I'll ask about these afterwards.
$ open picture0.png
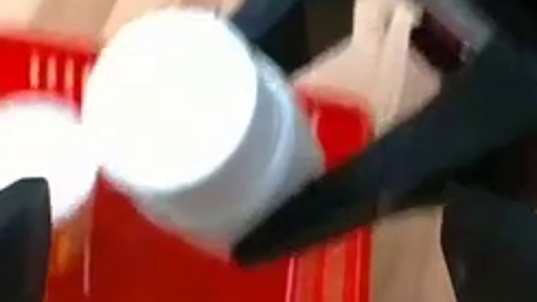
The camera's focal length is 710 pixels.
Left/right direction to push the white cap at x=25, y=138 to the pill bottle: right.
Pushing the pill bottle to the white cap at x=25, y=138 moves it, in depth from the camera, farther
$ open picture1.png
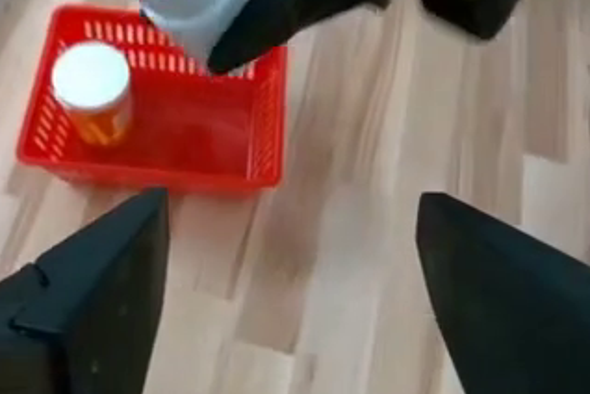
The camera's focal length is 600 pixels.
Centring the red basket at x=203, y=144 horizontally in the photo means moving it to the right.
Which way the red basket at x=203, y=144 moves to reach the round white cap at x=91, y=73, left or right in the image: left.
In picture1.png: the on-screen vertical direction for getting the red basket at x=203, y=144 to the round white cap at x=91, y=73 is up
